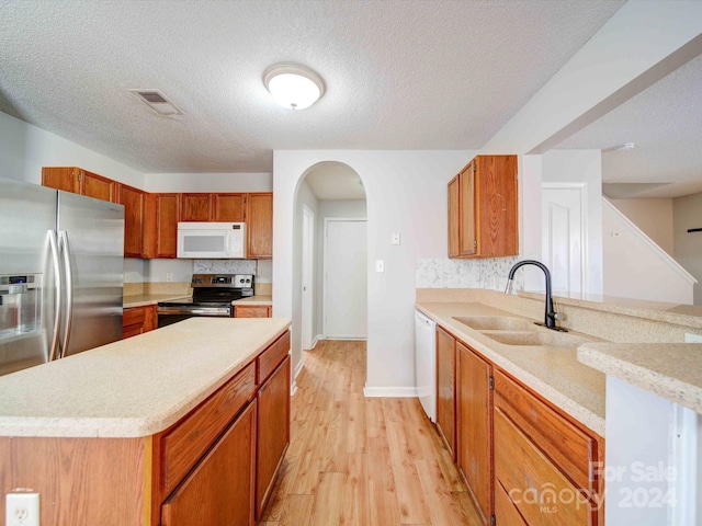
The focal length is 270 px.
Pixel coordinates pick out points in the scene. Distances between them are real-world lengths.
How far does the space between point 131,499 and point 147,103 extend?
2.31 m

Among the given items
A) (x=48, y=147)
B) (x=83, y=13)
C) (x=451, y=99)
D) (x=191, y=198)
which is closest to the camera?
(x=83, y=13)

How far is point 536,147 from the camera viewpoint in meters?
1.81

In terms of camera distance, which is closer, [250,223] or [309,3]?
[309,3]

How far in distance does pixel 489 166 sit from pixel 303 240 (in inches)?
90.6

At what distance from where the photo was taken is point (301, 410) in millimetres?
2324

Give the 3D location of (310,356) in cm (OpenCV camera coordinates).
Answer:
(-54, 126, 368)

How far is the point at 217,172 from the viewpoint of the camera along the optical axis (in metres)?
3.38

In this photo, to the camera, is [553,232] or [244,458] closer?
[244,458]

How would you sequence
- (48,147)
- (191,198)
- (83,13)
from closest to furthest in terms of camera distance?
1. (83,13)
2. (48,147)
3. (191,198)

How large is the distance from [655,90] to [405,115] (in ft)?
5.17

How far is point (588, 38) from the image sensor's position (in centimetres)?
133

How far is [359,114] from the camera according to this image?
204 centimetres

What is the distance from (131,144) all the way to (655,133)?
463cm

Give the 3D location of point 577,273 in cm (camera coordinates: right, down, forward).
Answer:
(215, 10, 259)

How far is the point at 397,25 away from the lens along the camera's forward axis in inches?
50.8

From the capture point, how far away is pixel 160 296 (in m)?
3.27

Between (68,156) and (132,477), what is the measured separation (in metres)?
3.26

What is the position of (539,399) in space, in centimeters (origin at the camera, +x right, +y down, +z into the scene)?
(58, 42, 84)

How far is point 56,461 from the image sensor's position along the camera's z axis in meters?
0.58

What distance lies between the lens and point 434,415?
6.26ft

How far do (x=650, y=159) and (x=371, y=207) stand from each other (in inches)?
117
